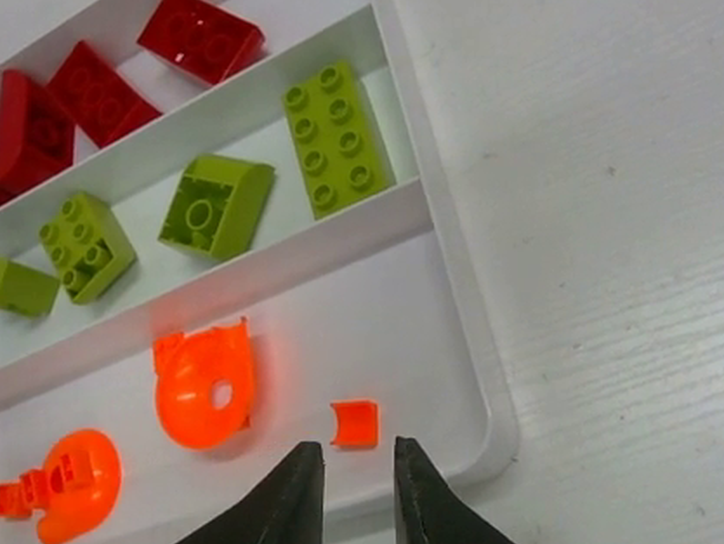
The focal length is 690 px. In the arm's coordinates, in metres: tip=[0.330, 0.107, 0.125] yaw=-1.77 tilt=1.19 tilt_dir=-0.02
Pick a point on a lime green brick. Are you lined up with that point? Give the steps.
Lime green brick: pixel (223, 192)
Spot straight below the gripper: (493, 492)
Gap right in the picture ≈ -0.099 m
Gap up in the picture ≈ 0.127 m
Picture right, in the arm's axes = (cos(yaw), sin(yaw)) = (cos(-1.77), sin(-1.77)) = (-0.198, -0.980)
Picture up, in the arm's axes = (-sin(yaw), cos(yaw)) = (0.980, -0.198)
Move = gap right × picture right + gap up × picture up = -0.099 × (-0.198, -0.980) + 0.127 × (0.980, -0.198) = (0.144, 0.072) m
Target = tip + move = (0.330, 0.107) + (0.144, 0.072) = (0.474, 0.179) m
Length of the move = √(0.144² + 0.072²) = 0.161 m
Lined up (within 0.02 m)? 0.161 ≥ 0.02, so no
